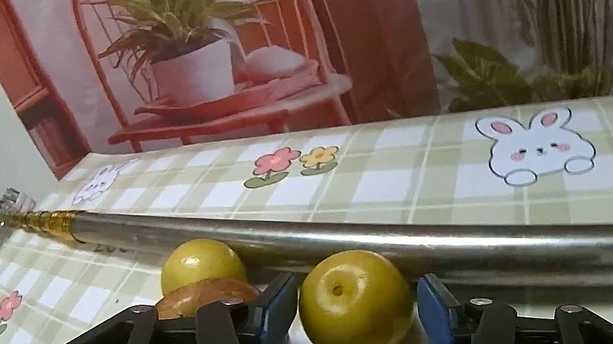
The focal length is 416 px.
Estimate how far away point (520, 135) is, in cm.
27.0
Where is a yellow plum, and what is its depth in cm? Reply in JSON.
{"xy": [355, 312], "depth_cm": 14.7}
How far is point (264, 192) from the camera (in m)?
0.302
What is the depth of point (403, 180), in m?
0.266
